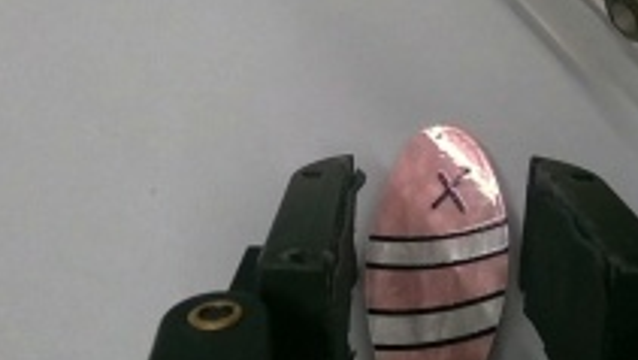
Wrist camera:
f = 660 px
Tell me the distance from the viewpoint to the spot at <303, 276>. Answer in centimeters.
6.8
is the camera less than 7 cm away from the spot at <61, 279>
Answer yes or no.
no
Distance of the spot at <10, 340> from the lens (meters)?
0.114
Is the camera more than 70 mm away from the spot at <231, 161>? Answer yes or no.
yes
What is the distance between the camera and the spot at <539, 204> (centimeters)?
8.4
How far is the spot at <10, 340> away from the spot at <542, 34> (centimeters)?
10.8
